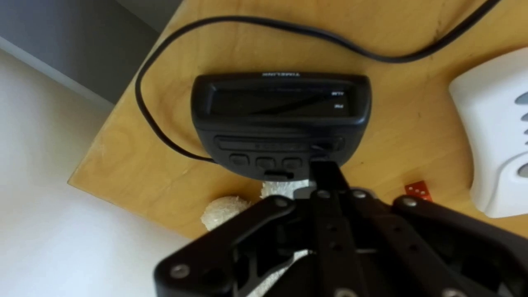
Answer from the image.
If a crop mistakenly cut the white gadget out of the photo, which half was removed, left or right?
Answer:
right
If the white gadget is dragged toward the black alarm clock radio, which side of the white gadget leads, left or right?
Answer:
left
